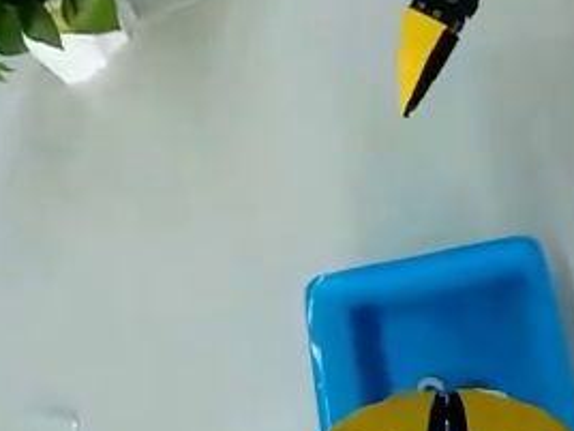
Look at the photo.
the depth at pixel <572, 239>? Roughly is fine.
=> Maybe 23 cm.
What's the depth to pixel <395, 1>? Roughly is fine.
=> About 37 cm.
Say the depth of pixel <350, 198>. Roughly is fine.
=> Somewhere near 30 cm.
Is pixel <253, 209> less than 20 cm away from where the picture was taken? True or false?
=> False
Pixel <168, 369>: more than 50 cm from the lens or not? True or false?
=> False
